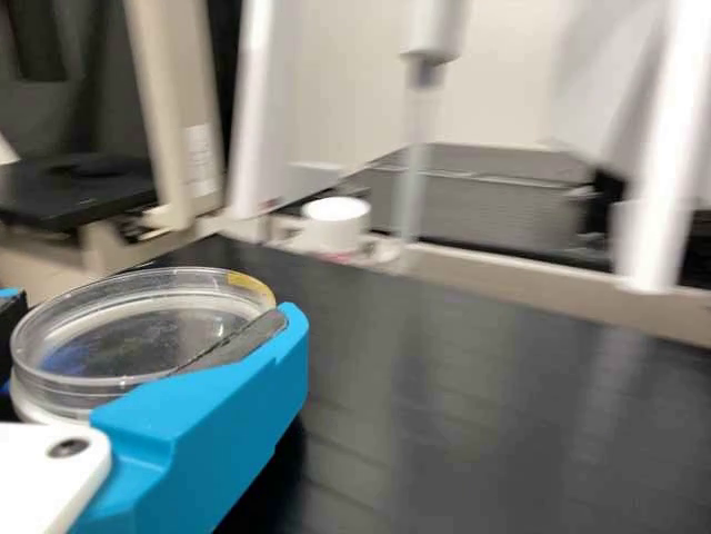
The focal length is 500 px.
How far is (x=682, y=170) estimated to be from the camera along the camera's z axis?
0.821 feet

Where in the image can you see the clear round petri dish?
[133, 334]

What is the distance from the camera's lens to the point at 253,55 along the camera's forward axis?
373mm

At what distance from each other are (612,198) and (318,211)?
0.32 m

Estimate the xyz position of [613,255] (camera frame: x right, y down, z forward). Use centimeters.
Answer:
(17.8, -0.8, 34.6)

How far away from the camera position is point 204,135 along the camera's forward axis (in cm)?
37.1

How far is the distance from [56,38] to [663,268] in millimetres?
439

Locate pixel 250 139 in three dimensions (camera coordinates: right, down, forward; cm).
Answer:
(-7.9, -9.6, 38.1)

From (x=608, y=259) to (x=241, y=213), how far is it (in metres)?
0.27

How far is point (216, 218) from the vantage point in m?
0.40

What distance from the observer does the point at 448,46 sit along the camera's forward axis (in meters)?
0.29

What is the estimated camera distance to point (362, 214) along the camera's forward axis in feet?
1.11

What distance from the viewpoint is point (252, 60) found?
0.37 meters

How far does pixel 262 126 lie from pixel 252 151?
22mm

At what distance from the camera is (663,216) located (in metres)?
0.25
